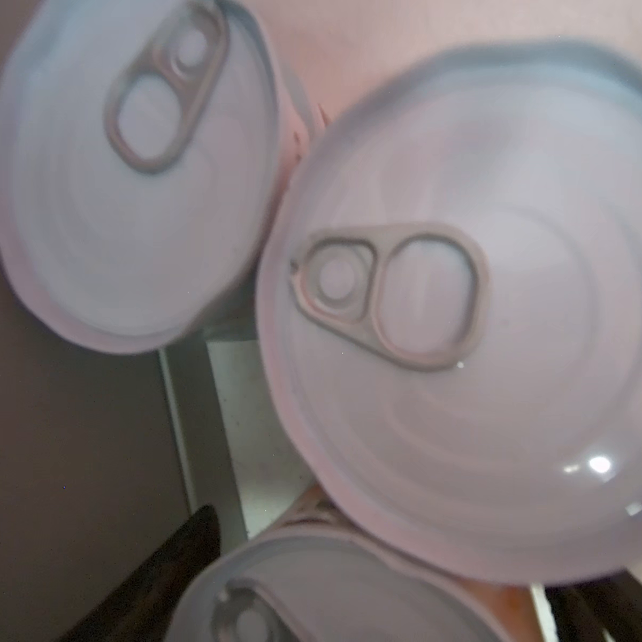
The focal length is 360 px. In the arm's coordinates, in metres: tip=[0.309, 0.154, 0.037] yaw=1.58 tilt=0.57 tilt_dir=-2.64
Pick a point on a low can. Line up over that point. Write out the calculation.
Low can: pixel (325, 600)
Spot straight below the gripper: (367, 525)
Error right in the picture ≈ 0.003 m
Error up in the picture ≈ 0.005 m (measured parallel to the ground, though from here the point appears below the landing spot)
Picture right, in the arm's axes = (cos(yaw), sin(yaw)) = (cos(1.58), sin(1.58)) = (-0.009, 1.000)
Picture up, in the arm's axes = (-sin(yaw), cos(yaw)) = (-1.000, -0.009)
Move = error right * picture right + error up * picture up = 0.003 * (-0.009, 1.000) + 0.005 * (-1.000, -0.009) = (-0.005, 0.003) m
Goal = tip + move = (0.309, 0.154) + (-0.005, 0.003) = (0.304, 0.157) m
Length of the move = sqrt((-0.005)^2 + 0.003^2) = 0.006 m
Lined up to begin with (within 0.02 m)? 0.006 < 0.02, so yes
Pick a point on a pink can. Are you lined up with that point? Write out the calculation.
Pink can: pixel (136, 173)
Spot straight below the gripper: (367, 525)
Error right in the picture ≈ -0.038 m
Error up in the picture ≈ 0.077 m
Picture right, in the arm's axes = (cos(yaw), sin(yaw)) = (cos(1.58), sin(1.58)) = (-0.009, 1.000)
Picture up, in the arm's axes = (-sin(yaw), cos(yaw)) = (-1.000, -0.009)
Move = error right * picture right + error up * picture up = -0.038 * (-0.009, 1.000) + 0.077 * (-1.000, -0.009) = (-0.077, -0.039) m
Goal = tip + move = (0.309, 0.154) + (-0.077, -0.039) = (0.232, 0.115) m
Length of the move = sqrt((-0.077)^2 + (-0.039)^2) = 0.086 m
Lined up (within 0.02 m)? 0.086 >= 0.02, so no
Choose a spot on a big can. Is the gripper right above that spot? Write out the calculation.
Big can: pixel (525, 312)
Spot straight below the gripper: (367, 525)
Error right in the picture ≈ 0.035 m
Error up in the picture ≈ 0.050 m
Picture right, in the arm's axes = (cos(yaw), sin(yaw)) = (cos(1.58), sin(1.58)) = (-0.009, 1.000)
Picture up, in the arm's axes = (-sin(yaw), cos(yaw)) = (-1.000, -0.009)
Move = error right * picture right + error up * picture up = 0.035 * (-0.009, 1.000) + 0.050 * (-1.000, -0.009) = (-0.050, 0.035) m
Goal = tip + move = (0.309, 0.154) + (-0.050, 0.035) = (0.259, 0.189) m
Length of the move = sqrt((-0.050)^2 + 0.035^2) = 0.061 m
Lined up (within 0.02 m)? 0.061 >= 0.02, so no
